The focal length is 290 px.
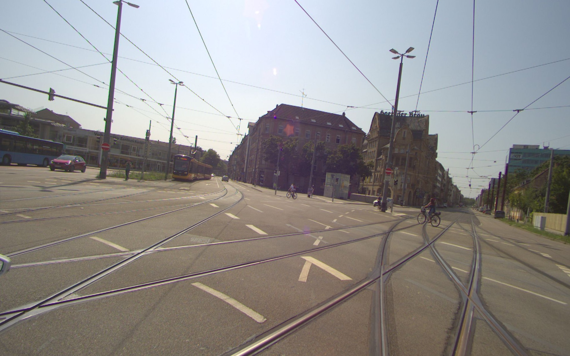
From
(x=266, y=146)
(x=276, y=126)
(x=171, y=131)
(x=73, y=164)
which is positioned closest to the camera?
(x=73, y=164)

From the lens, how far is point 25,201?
856 cm

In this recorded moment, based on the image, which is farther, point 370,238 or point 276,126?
point 276,126

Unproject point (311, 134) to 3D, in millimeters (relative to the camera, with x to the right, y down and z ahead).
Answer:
(5945, -11606, 68876)

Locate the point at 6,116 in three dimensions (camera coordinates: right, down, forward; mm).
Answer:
(-51292, -12219, 53664)

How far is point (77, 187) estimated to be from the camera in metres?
14.7

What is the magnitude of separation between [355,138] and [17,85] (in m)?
62.1

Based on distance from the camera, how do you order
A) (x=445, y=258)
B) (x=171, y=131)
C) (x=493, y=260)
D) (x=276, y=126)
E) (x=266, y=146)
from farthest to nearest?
(x=276, y=126) > (x=266, y=146) > (x=171, y=131) > (x=493, y=260) > (x=445, y=258)

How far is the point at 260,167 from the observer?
67.4 meters

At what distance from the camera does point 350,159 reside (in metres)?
64.2

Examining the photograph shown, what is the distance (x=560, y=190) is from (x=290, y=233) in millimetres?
61821

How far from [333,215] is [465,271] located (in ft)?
32.7

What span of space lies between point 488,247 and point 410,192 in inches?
2734

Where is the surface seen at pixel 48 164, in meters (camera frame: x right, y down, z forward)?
(-26.10, -2.23, 32.13)

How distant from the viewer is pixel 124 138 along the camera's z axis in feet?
224

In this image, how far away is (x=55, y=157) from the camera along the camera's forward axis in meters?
33.1

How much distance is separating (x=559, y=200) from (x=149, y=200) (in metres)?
66.2

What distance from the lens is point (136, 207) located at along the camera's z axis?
10.3m

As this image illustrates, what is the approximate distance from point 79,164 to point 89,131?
138 ft

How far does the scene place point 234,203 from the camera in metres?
16.7

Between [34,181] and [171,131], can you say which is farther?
[171,131]

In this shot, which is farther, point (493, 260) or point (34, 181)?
point (34, 181)

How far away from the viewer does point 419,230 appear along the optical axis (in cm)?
1497
